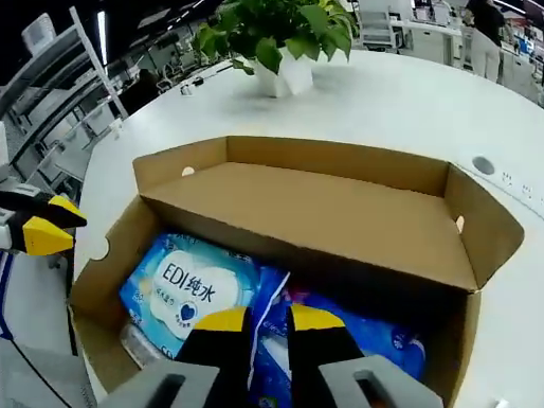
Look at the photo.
Need the farther of the open cardboard shoe box at (297, 155) and point (110, 348) from the camera. Tell me briefly. I think the open cardboard shoe box at (297, 155).
Not the pixel distance, the real one: how far is the open cardboard shoe box at (297, 155) from point (225, 30)? In centimeters, please. Tell me briefly. That's roughly 34.5 centimetres.
Give me the depth of the darker blue pack at (372, 342). In centimeters, please. Tell me briefly. Looks like 11.0 centimetres.
Need depth of the potted plant at (282, 27) from the camera. In centimeters, please. Tell me briefly. Maybe 34.3 centimetres.
I want to know how far point (125, 213) is from the camera. In centimeters, please. Tell me briefly. It's 19.3 centimetres away.
If you measured straight from the darker blue pack at (372, 342) to the potted plant at (282, 27) with a ruler, what would you get? In centimeters, please. Tell me briefly. They're about 50.0 centimetres apart.
I'm trying to tell which is farther from the camera, point (110, 269) or point (379, 58). Tell me briefly. Point (379, 58), by depth.
Depth-wise, point (205, 146) or point (188, 243): which comes first? Tell me briefly. That's point (188, 243).
